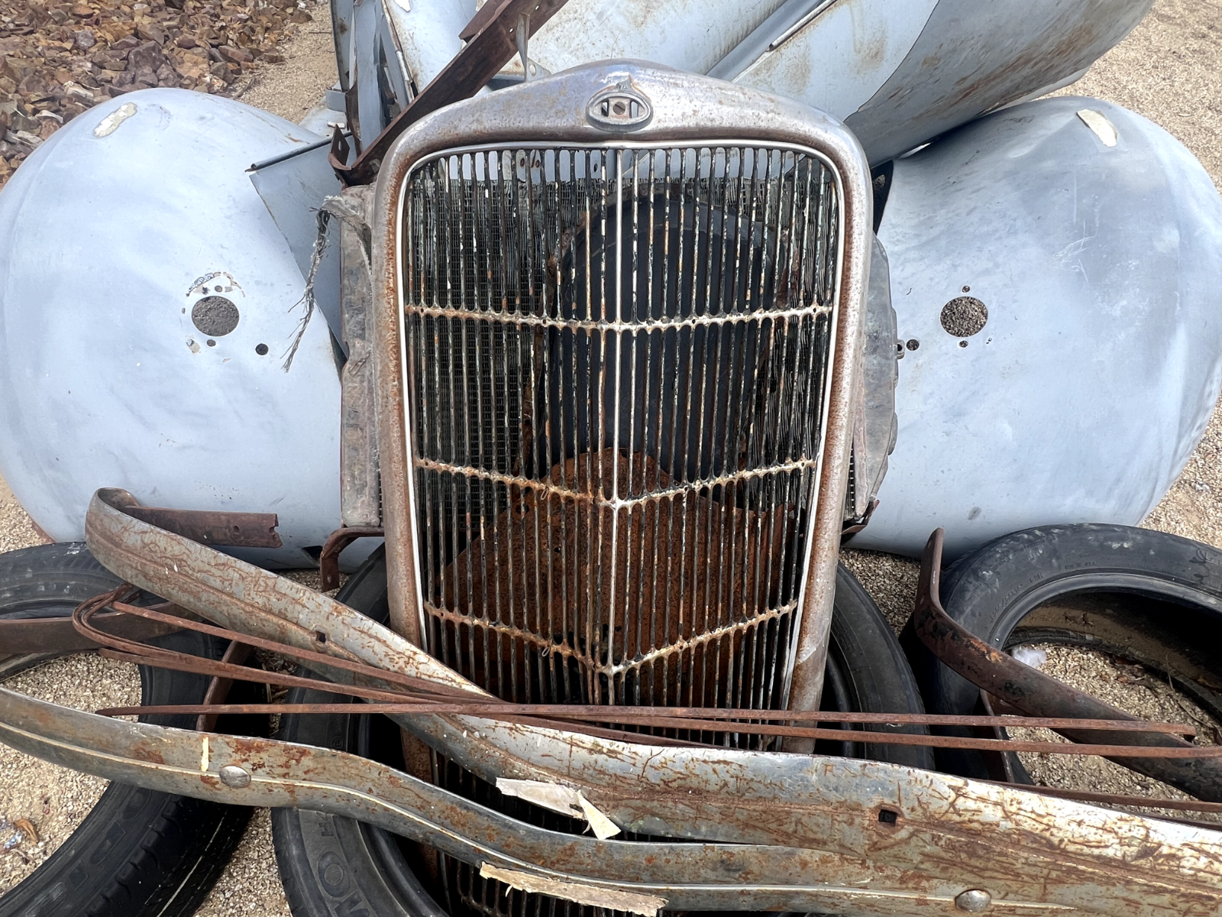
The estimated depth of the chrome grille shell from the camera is 112 cm.
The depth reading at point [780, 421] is 122 cm.
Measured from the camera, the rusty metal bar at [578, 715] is 111 cm away.
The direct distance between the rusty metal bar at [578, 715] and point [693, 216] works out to 55 cm.
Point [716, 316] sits 117 cm from the camera.
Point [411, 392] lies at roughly 122 cm from the camera.
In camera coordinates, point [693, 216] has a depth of 117 cm.
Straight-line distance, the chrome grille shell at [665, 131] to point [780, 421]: 34 cm.
